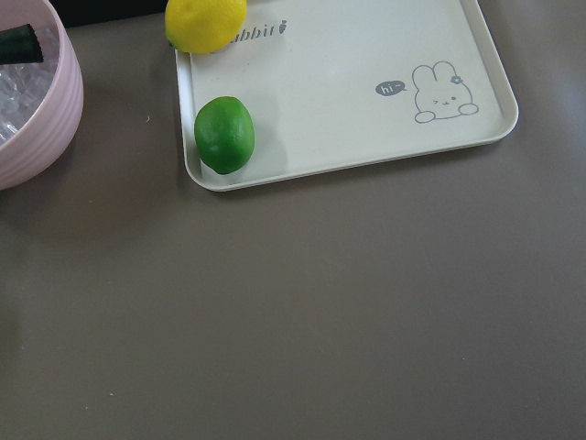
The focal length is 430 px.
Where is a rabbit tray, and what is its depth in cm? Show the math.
Pixel: (365, 138)
Endpoints: (179, 105), (496, 48)
Apparent size = √((496 - 179)² + (105 - 48)²) = 322 px
Real size ≈ 31.0 cm
Distance = focal length · real size / apparent size = 430 · 31.0 / 322 = 41.4 cm
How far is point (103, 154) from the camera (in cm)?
41.5
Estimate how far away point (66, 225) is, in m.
0.395
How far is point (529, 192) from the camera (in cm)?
37.2
